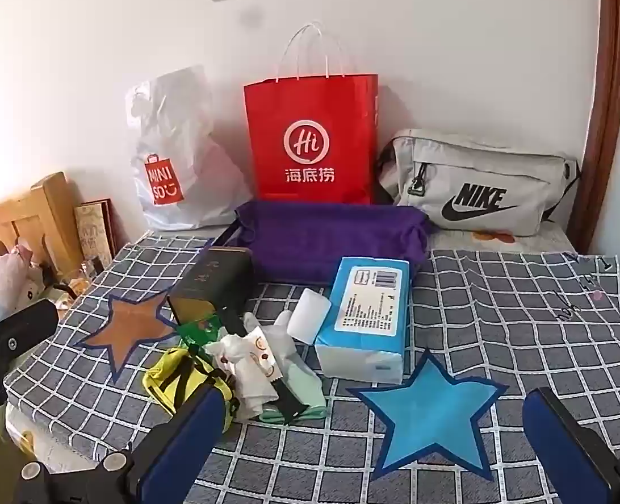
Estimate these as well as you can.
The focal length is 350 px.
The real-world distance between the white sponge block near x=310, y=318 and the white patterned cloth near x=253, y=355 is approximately 7.4 centimetres.
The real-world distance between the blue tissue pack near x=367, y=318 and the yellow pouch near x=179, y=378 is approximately 21.1 centimetres.
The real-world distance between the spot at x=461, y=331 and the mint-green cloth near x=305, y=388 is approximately 20.3 centimetres.
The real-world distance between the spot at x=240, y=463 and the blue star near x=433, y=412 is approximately 19.9 centimetres.
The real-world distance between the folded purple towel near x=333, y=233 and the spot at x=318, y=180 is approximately 11.1 centimetres.
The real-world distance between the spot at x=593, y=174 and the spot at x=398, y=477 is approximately 73.9 centimetres.
